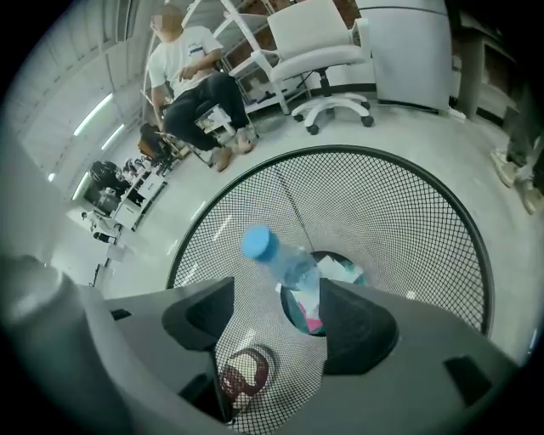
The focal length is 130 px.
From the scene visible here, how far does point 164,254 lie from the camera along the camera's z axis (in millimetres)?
644

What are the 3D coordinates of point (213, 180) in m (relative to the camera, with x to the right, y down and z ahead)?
(-0.411, -0.243, 0.835)

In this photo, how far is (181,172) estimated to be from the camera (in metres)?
1.621

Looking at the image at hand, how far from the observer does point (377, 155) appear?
0.080 m

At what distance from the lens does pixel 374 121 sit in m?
0.493

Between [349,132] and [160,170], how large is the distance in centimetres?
359.8

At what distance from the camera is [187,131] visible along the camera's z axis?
60.2cm

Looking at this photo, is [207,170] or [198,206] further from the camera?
[207,170]

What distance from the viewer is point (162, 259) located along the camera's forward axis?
0.621 m

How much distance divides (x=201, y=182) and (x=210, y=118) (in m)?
1.376

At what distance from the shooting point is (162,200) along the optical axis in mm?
1317

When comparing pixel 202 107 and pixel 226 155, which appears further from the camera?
pixel 226 155

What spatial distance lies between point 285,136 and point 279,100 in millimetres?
520

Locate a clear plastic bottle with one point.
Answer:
[292, 265]

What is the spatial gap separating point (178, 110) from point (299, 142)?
2.355 feet

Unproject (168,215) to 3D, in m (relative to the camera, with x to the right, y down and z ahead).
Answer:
(-0.894, -0.001, 0.930)

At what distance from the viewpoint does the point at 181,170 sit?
5.545 ft

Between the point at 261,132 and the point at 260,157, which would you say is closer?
the point at 260,157
